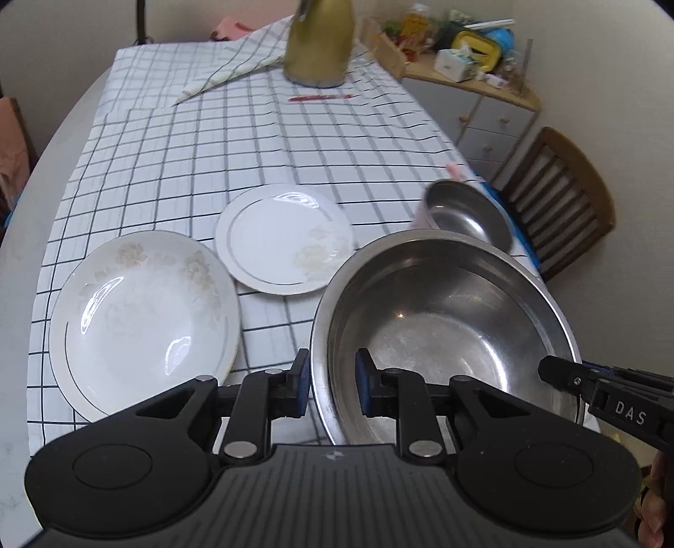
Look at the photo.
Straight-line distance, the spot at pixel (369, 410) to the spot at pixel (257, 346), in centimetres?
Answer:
21.2 centimetres
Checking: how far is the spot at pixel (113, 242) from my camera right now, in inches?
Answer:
10.9 inches
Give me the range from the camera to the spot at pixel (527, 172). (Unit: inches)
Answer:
38.1 inches
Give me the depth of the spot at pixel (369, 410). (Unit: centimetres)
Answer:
10.2 centimetres
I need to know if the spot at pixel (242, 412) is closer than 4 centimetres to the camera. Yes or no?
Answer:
no
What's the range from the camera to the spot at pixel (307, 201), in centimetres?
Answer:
38.9 centimetres
